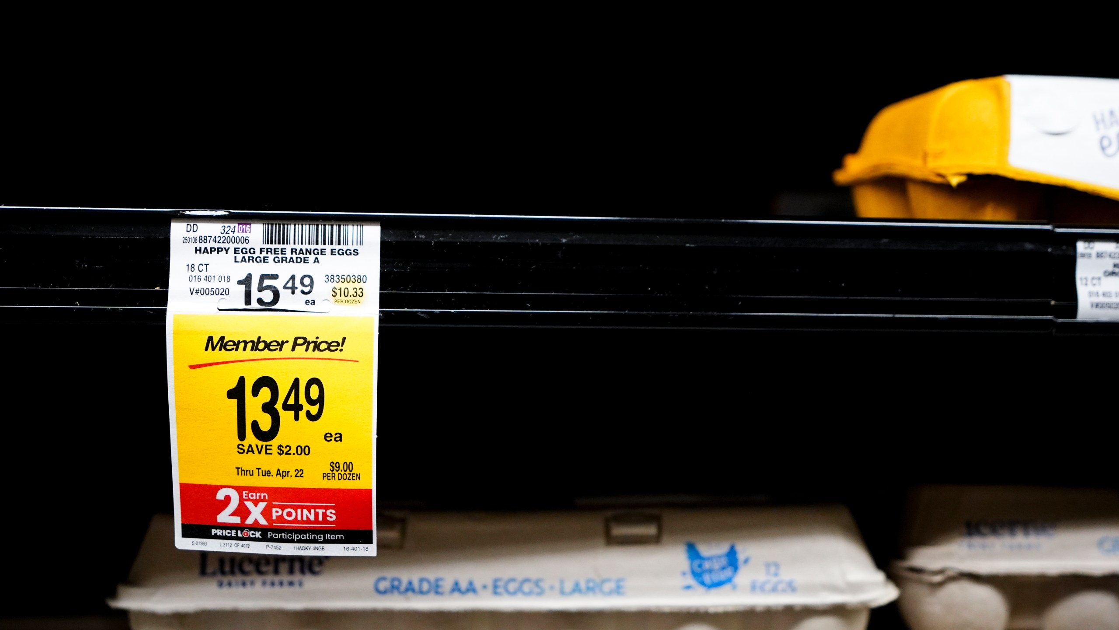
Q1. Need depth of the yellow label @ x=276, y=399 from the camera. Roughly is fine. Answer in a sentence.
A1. The z-distance from the camera to the yellow label @ x=276, y=399 is 0.29 m.

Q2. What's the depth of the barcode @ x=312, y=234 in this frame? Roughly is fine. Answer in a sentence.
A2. The estimated depth of the barcode @ x=312, y=234 from the camera is 0.28 m.

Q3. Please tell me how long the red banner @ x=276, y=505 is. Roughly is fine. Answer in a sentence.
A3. The estimate for the length of the red banner @ x=276, y=505 is 0.07 m.

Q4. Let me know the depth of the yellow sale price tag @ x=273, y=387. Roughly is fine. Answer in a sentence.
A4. The distance from the camera to the yellow sale price tag @ x=273, y=387 is 0.28 m.

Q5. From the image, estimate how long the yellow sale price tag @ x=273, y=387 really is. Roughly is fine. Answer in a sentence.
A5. The true length of the yellow sale price tag @ x=273, y=387, not its pixel size, is 0.11 m.

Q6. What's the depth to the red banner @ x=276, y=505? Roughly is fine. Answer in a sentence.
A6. The red banner @ x=276, y=505 has a depth from the camera of 0.29 m.

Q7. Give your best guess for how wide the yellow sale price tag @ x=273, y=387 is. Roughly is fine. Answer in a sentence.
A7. From the image, the width of the yellow sale price tag @ x=273, y=387 is estimated at 0.07 m.

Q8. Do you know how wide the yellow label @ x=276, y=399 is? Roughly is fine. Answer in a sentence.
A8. The width across the yellow label @ x=276, y=399 works out to 0.07 m.

